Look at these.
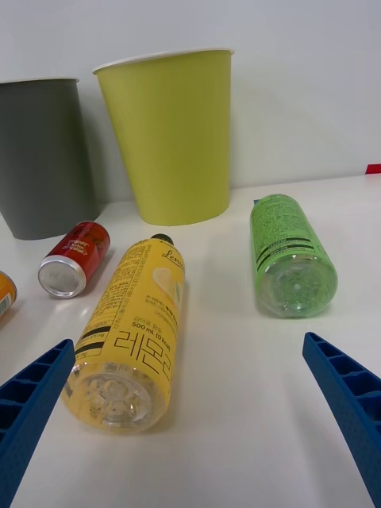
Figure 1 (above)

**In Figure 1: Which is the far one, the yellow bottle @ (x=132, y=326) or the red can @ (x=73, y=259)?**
My answer is the red can.

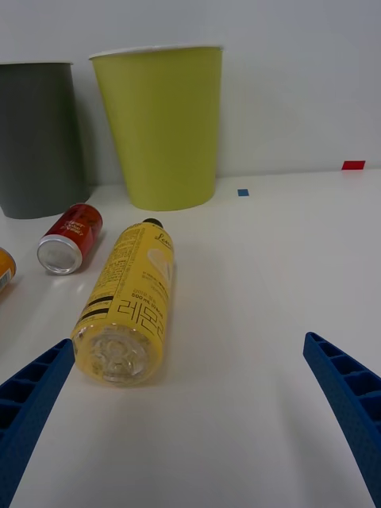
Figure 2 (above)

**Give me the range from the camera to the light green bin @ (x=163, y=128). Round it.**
Roughly 45 cm from the viewpoint.

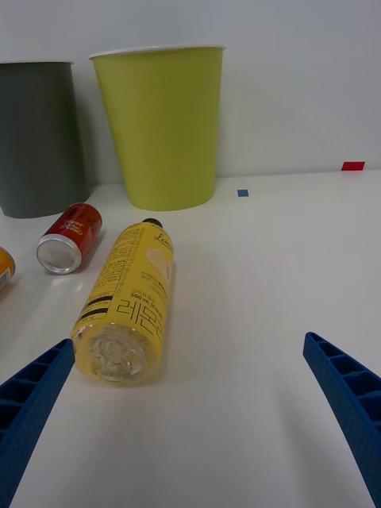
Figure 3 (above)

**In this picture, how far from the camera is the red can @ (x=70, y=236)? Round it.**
The camera is 36 cm from the red can @ (x=70, y=236).

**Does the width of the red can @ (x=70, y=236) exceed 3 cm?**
Yes

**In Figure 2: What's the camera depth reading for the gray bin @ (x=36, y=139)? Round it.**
About 48 cm from the camera.

